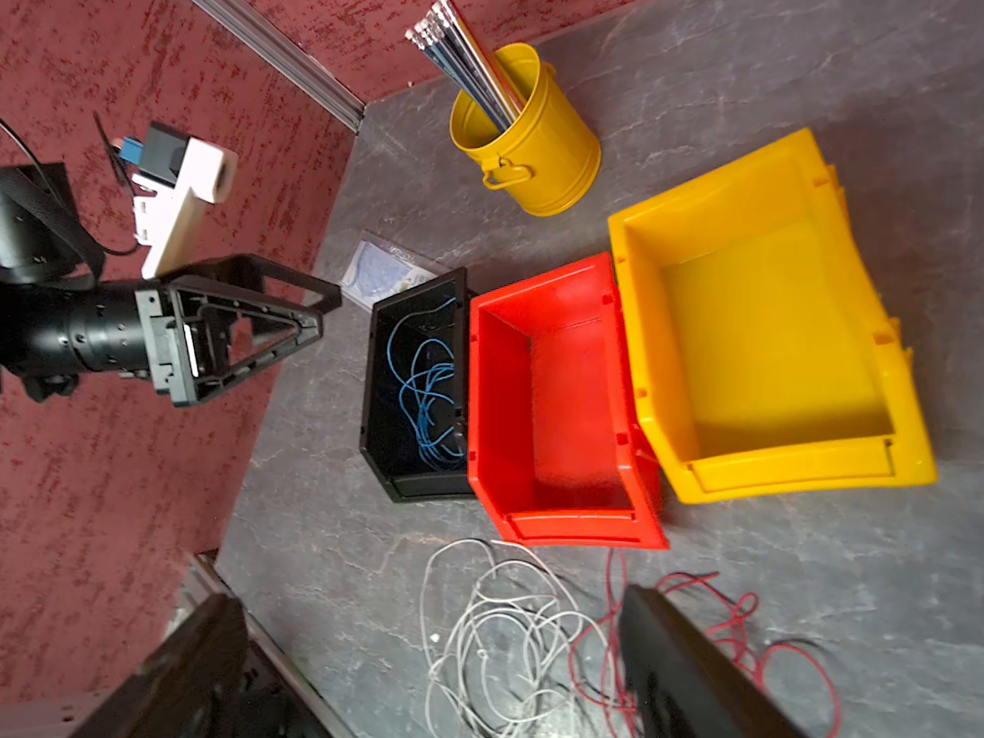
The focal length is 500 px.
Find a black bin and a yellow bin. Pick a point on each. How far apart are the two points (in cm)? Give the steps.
Black bin: pixel (412, 481), depth ≈ 45.3 cm
Yellow bin: pixel (540, 160), depth ≈ 43.0 cm
Offset in the image plane ≈ 28.6 cm
Depth offset = 45.3 − 43.0 = 2.3 cm
Total distance = √(offset in the image plane² + depth offset²) = √(28.6² + 2.3²) = 28.7 cm
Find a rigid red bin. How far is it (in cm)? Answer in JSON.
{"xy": [564, 478], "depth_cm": 40.1}
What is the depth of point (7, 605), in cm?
61.6
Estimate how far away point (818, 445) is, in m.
0.27
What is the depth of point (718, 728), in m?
0.07
